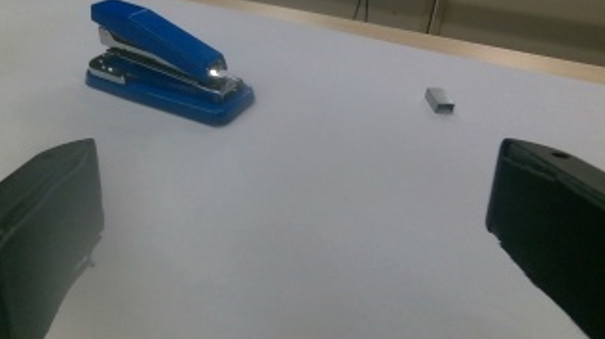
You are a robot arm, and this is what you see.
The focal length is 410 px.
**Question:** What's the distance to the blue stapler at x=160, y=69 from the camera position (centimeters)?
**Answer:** 30.0 cm

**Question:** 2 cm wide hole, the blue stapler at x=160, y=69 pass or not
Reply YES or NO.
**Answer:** NO

